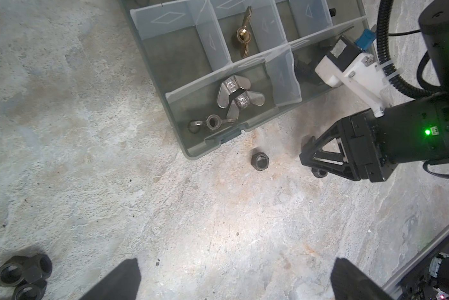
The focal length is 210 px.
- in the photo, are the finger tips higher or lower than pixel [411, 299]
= higher
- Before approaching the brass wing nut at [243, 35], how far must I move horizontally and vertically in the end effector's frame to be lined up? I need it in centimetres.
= right by 1.3, up by 8.3
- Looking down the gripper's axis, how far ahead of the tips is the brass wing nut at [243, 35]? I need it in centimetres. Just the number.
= 24.4
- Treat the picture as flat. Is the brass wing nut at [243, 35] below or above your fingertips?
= above
